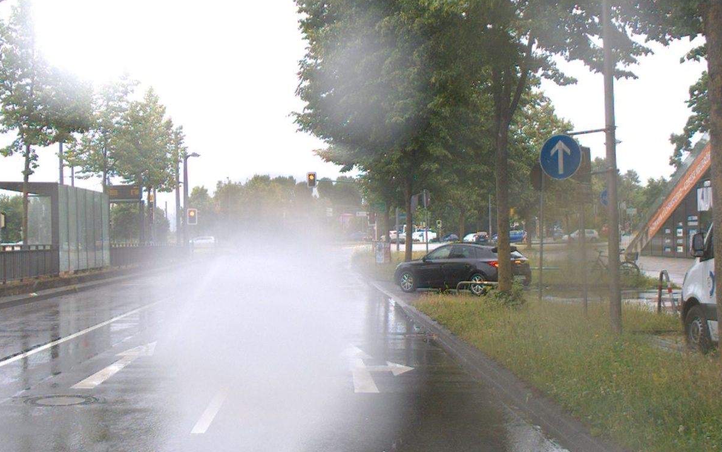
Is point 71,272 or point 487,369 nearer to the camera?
point 487,369

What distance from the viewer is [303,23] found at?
735 inches

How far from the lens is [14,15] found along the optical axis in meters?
27.3

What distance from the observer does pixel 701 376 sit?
793 centimetres

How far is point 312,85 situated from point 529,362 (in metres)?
26.2

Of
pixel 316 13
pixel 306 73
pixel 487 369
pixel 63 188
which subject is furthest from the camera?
pixel 306 73

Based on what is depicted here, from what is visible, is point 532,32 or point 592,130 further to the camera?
point 532,32

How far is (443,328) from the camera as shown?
55.1 ft

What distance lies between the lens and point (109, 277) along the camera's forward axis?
114 ft

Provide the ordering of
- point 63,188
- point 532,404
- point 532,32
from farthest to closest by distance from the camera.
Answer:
1. point 63,188
2. point 532,32
3. point 532,404

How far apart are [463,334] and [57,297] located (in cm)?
1438

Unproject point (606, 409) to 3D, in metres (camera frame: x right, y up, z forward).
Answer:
(1.93, -1.37, 7.72)

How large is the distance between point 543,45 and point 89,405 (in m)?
9.19

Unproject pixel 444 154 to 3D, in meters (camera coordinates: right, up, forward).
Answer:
(2.98, 2.43, 35.06)

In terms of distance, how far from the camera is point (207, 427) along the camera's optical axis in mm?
8328

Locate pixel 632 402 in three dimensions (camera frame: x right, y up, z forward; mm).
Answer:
(2194, -1351, 7934)

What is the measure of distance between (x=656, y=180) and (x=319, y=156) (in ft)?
114

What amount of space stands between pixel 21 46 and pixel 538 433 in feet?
72.1

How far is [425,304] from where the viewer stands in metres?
21.5

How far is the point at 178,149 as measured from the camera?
156ft

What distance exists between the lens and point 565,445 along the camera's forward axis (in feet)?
25.4

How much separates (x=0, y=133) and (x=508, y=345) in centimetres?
1836
